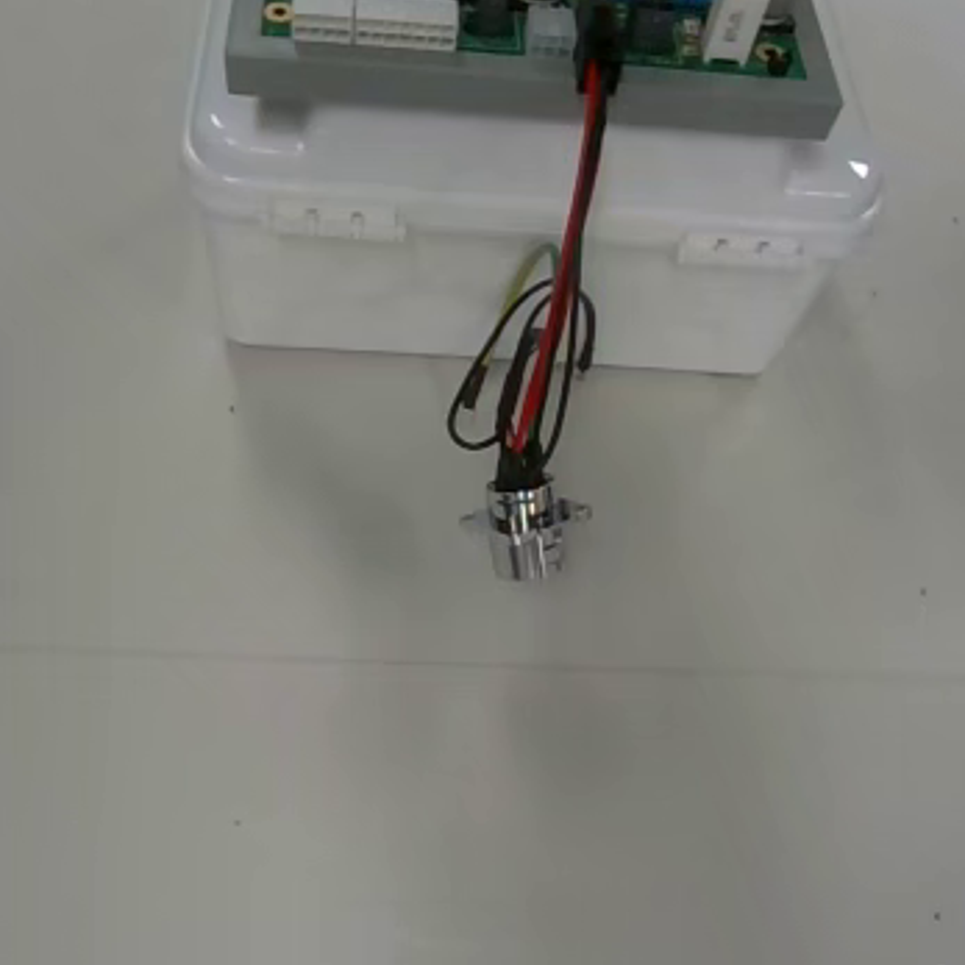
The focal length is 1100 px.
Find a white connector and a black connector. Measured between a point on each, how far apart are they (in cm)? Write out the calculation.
White connector: pixel (312, 15), depth ~ 32.7 cm
Black connector: pixel (596, 29), depth ~ 33.1 cm
Offset in the image plane ~ 8.6 cm
Depth offset = 33.1 - 32.7 = 0.4 cm
Distance = sqrt(offset in the image plane**2 + depth offset**2) = sqrt(8.6**2 + 0.4**2) = 8.6 cm
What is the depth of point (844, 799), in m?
0.385
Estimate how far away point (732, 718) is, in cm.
39.6
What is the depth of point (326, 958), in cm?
33.9
